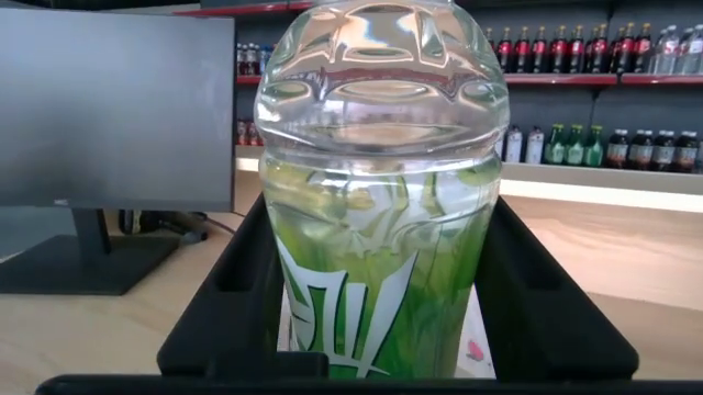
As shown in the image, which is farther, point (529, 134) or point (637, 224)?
point (529, 134)

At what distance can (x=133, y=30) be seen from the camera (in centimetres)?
52.9

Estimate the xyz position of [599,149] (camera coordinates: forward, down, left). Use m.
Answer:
(1.599, -0.201, -1.123)

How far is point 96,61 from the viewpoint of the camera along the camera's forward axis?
0.54 metres

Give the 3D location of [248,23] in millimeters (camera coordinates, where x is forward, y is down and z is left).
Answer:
(1892, -904, 530)

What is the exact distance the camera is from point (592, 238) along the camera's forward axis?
20.01 inches

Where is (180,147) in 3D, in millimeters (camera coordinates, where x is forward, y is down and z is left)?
(531, -70, 250)

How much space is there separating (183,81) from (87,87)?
0.15 meters

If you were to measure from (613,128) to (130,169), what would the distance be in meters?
2.04

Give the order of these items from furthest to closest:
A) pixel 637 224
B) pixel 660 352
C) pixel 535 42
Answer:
pixel 535 42 → pixel 637 224 → pixel 660 352

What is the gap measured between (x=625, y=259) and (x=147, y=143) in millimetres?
713

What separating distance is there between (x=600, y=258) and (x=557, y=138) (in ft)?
4.55

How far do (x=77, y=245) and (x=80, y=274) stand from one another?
13.5cm

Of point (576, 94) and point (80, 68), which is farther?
point (576, 94)

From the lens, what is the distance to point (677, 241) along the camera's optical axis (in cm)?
47.7

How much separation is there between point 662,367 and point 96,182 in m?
0.76

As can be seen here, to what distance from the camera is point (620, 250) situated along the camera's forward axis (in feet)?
1.65

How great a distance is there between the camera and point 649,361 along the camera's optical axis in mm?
374

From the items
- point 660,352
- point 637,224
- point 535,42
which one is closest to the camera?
point 660,352

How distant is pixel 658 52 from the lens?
1444mm

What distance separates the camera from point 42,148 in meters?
0.55

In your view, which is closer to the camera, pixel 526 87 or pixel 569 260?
pixel 569 260

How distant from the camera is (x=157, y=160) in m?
0.53
